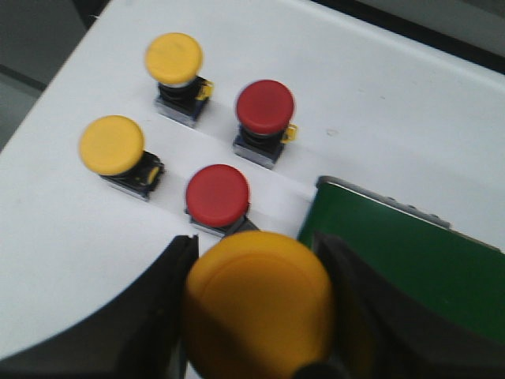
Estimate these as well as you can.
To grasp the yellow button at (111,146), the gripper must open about 0.037 meters.
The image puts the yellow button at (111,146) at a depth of 0.232 meters.
